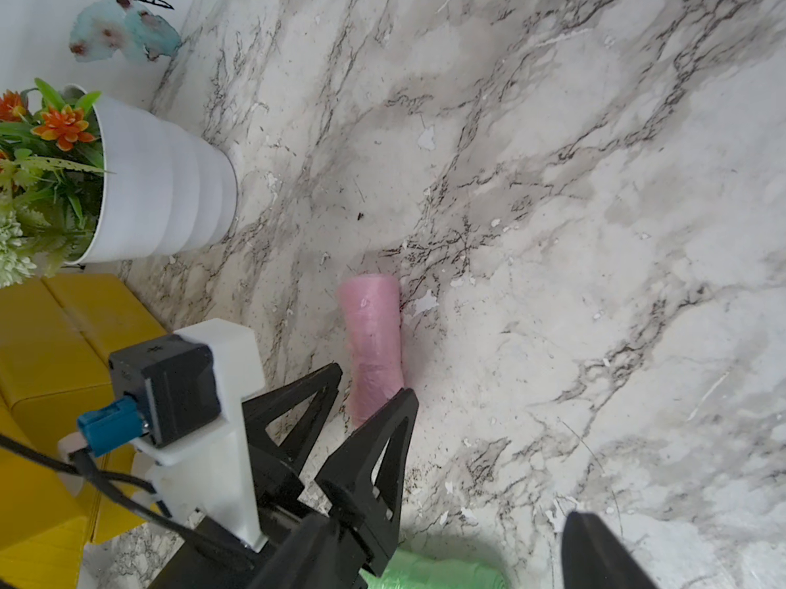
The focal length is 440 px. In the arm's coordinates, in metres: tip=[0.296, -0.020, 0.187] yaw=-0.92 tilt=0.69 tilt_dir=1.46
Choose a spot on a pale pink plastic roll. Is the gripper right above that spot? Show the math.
Pale pink plastic roll: at (366, 293)
Spot straight below the gripper: (606, 386)
Error right in the image ~ -0.150 m
Error up in the image ~ 0.049 m
Image right, in the arm's axes = (cos(yaw), sin(yaw)) = (cos(-0.92), sin(-0.92)) = (0.606, -0.796)
Image up, in the arm's axes = (-sin(yaw), cos(yaw)) = (0.796, 0.606)
Move = error right * image right + error up * image up = -0.150 * (0.606, -0.796) + 0.049 * (0.796, 0.606) = (-0.052, 0.149) m
Goal = tip + move = (0.296, -0.020) + (-0.052, 0.149) = (0.244, 0.129) m
Length of the move = sqrt((-0.052)**2 + 0.149**2) = 0.158 m
Lined up (within 0.02 m)? 0.158 >= 0.02, so no
